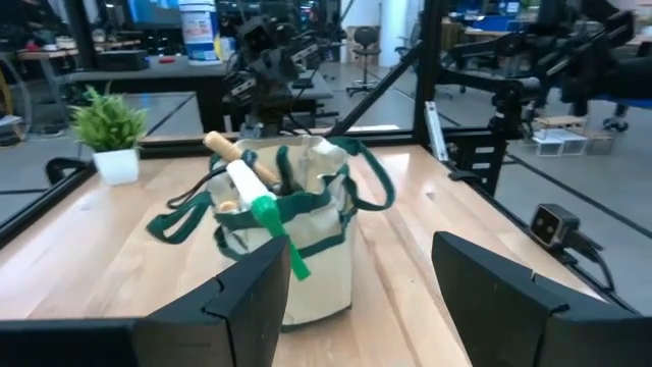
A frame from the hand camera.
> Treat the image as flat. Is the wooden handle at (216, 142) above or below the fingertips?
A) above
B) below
A
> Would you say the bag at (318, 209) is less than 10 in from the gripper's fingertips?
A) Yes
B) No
A
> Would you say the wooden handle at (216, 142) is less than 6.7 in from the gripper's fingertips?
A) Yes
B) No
B
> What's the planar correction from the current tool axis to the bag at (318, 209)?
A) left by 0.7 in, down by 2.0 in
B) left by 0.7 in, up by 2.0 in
A
